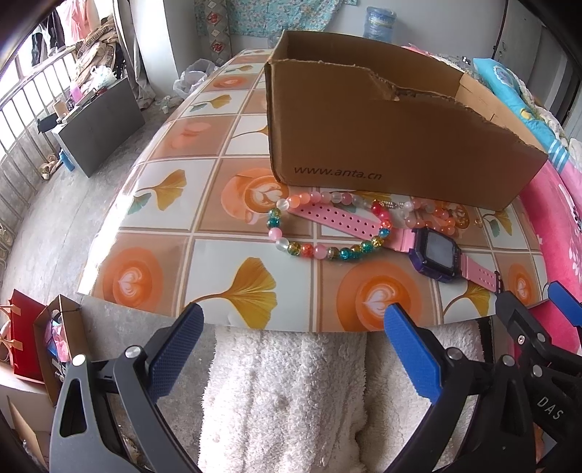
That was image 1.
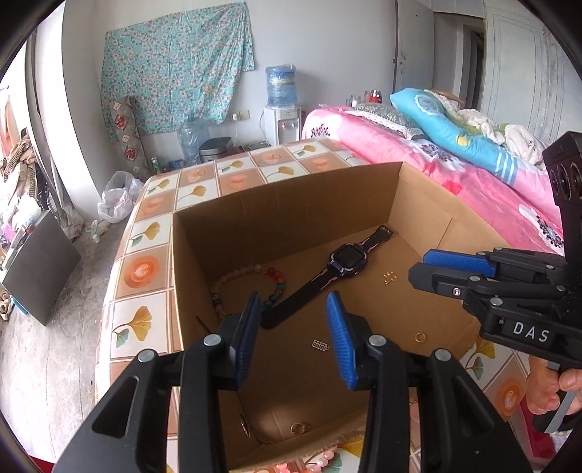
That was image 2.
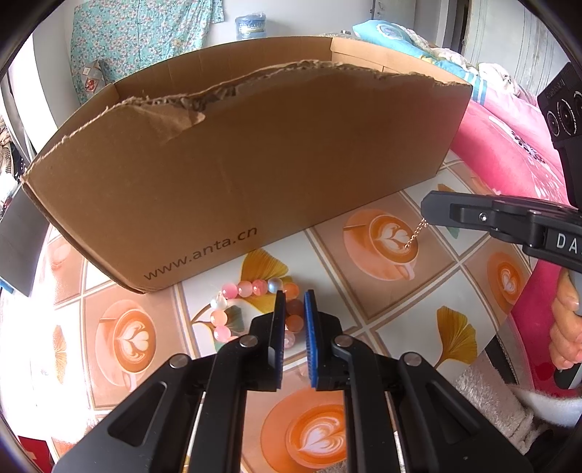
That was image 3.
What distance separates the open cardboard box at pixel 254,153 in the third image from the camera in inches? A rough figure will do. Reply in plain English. Roughly 4 in.
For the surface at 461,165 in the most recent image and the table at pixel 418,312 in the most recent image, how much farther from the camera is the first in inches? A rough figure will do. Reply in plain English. Looks like 4 in.
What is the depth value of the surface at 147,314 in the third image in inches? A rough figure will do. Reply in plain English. Somewhere near 5 in.
